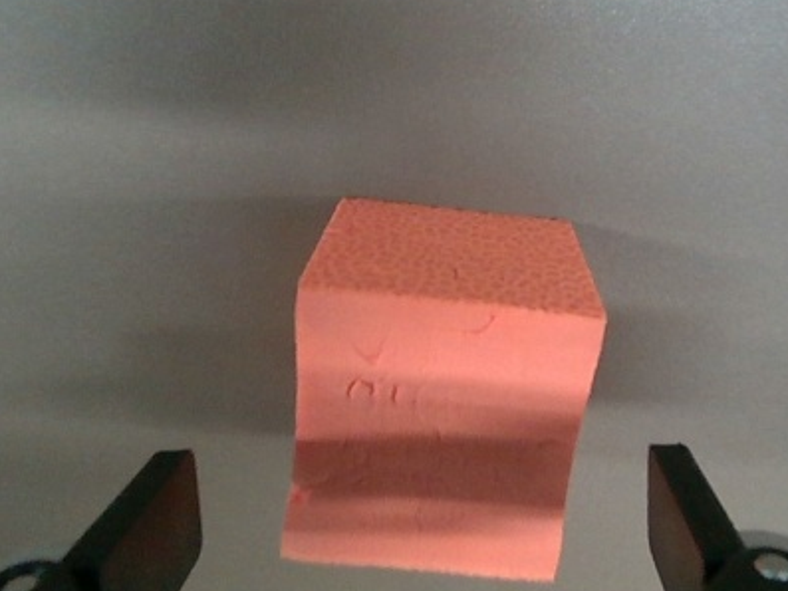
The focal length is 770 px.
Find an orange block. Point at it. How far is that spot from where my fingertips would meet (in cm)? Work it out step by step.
Where the fingertips would meet: at (426, 478), depth: about 16.4 cm
Orange block: at (453, 324), depth: about 14.4 cm
Forward = object depth - fingertip depth = 14.4 - 16.4 = -2.0 cm
Right of the fingertips: about 0.6 cm
Down from the fingertips: about -3.6 cm
Straight-line distance = sqrt(forward^2 + right^2 + down^2) = sqrt((-2.0)^2 + 0.6^2 + (-3.6)^2) = 4.2 cm
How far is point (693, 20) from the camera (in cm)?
17.3
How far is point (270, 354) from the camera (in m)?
0.20
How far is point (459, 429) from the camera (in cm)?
15.0
